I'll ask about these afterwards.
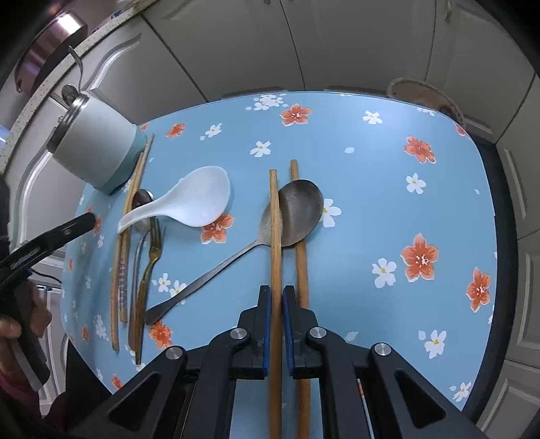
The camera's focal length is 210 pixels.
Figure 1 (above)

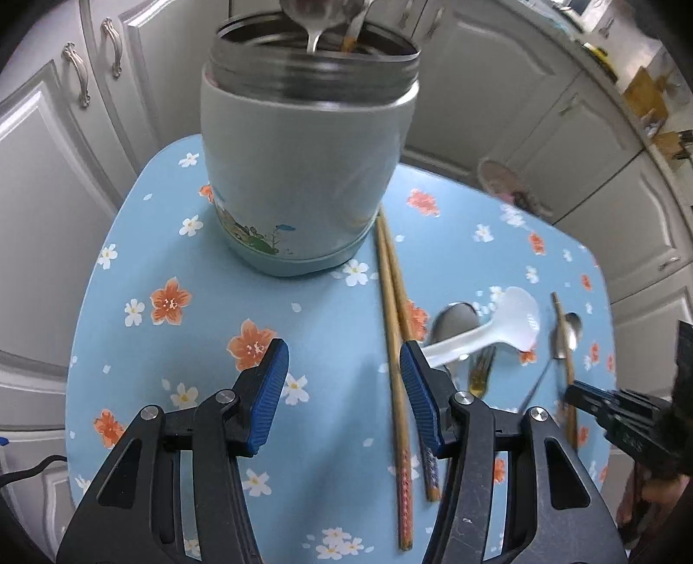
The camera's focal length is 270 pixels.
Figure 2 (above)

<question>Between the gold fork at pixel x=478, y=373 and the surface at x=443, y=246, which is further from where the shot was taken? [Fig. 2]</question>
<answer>the surface at x=443, y=246</answer>
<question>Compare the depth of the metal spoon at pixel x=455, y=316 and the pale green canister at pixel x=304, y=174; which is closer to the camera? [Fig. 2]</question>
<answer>the pale green canister</answer>
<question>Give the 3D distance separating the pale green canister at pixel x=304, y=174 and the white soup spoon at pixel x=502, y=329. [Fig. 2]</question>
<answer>16.7 centimetres</answer>
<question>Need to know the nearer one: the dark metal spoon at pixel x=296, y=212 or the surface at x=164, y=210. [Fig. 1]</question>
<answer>the dark metal spoon at pixel x=296, y=212</answer>
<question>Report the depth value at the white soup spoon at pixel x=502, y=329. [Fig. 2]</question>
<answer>16.6 centimetres</answer>
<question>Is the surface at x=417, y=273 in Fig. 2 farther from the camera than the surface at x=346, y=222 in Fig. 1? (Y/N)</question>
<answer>Y</answer>
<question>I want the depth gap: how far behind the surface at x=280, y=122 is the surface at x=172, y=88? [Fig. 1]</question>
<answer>47.7 centimetres</answer>
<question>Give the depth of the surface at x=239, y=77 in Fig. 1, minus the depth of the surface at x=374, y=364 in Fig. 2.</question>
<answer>48.2 centimetres</answer>
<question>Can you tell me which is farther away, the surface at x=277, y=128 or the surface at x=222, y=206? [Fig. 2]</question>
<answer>the surface at x=222, y=206</answer>
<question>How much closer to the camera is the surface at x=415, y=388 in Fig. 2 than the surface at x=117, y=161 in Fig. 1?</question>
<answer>9.6 centimetres</answer>
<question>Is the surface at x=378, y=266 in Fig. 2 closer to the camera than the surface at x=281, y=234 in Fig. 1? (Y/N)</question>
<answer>N</answer>
